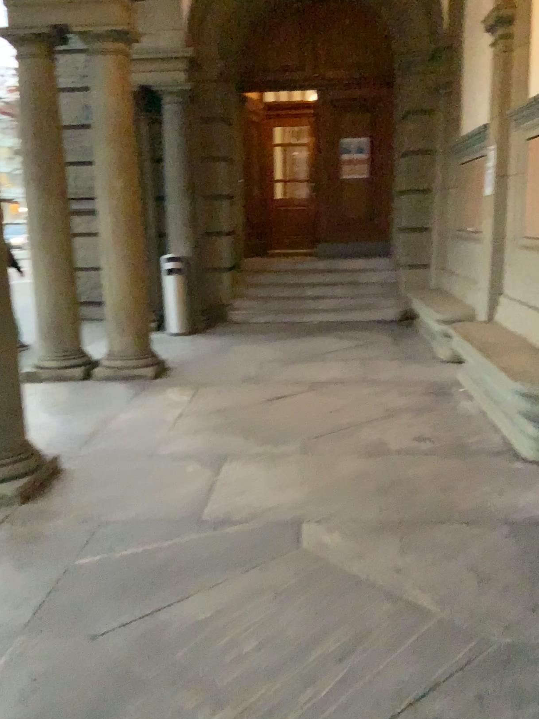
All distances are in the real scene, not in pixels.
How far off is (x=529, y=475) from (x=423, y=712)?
2135mm

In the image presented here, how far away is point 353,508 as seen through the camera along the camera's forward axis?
11.7 feet

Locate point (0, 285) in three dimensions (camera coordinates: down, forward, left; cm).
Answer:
(-40, 382, 144)

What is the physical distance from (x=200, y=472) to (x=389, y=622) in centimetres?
178

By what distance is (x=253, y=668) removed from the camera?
231cm

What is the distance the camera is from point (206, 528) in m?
3.37

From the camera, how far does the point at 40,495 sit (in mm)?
3804

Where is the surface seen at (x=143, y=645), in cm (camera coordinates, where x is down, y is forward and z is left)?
(99, 245, 44)

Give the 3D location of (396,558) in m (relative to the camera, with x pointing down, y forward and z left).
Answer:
(0.85, 3.02, -0.54)

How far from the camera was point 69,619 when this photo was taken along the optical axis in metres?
2.63

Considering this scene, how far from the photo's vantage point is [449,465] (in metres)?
4.12

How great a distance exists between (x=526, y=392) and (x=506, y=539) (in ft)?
4.12

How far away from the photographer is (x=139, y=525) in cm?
343

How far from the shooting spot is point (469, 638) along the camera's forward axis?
7.99 feet

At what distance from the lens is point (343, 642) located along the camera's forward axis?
2.45 m

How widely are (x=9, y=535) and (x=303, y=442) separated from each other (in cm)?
191
